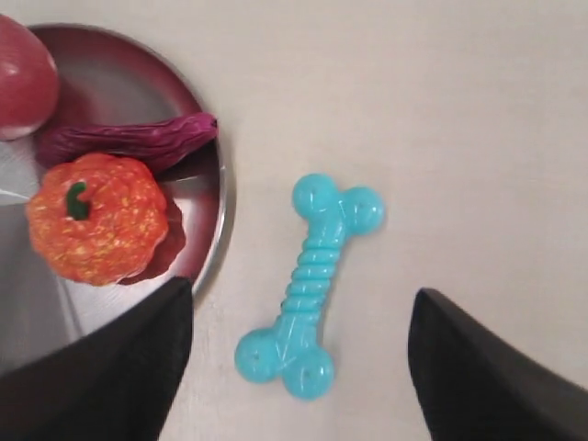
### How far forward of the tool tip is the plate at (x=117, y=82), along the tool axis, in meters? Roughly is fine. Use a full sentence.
To be level with the plate at (x=117, y=82), the gripper must still advance 0.23 meters.

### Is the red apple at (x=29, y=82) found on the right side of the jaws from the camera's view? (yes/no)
no

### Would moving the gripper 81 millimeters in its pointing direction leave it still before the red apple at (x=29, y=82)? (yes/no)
yes

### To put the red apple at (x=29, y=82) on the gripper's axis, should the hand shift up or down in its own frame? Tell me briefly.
Move up.

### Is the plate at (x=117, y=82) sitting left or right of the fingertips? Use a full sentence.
To bring the tool in line with the plate at (x=117, y=82), nudge it left.

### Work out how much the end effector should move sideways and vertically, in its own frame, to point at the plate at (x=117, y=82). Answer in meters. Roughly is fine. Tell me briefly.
Go 0.12 meters left and 0.04 meters up.

